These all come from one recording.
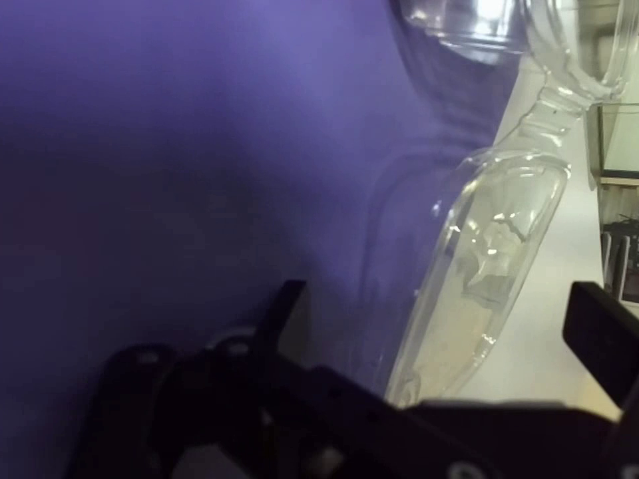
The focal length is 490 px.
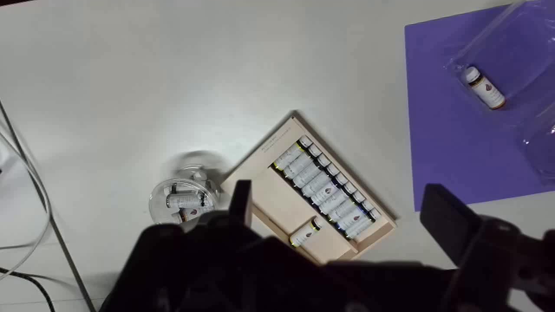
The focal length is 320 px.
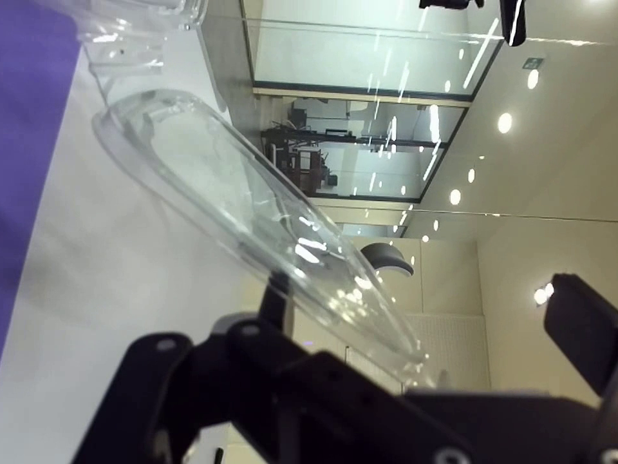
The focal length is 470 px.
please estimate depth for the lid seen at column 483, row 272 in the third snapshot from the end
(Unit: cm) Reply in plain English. Seen from the camera, the lid seen at column 483, row 272 in the third snapshot from the end lies at a depth of 29.8cm.
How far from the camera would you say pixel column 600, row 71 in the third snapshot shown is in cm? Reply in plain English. The depth of pixel column 600, row 71 in the third snapshot shown is 309.2cm.
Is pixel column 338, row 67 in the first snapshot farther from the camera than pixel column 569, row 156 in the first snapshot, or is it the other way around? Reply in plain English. Measured from the camera, the farther of pixel column 338, row 67 in the first snapshot and pixel column 569, row 156 in the first snapshot is pixel column 569, row 156 in the first snapshot.
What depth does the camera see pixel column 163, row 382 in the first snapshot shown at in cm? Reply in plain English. Looking through the camera, pixel column 163, row 382 in the first snapshot shown is about 10.1cm away.
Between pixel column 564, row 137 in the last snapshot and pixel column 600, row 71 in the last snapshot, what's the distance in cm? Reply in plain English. The actual distance between pixel column 564, row 137 in the last snapshot and pixel column 600, row 71 in the last snapshot is close to 52.5cm.
